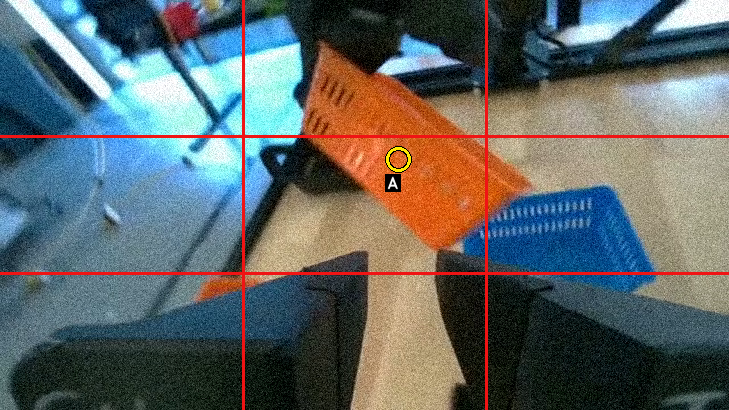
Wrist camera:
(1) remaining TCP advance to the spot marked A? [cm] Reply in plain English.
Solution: Still 13.3 cm.
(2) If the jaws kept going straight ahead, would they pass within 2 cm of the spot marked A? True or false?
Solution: true
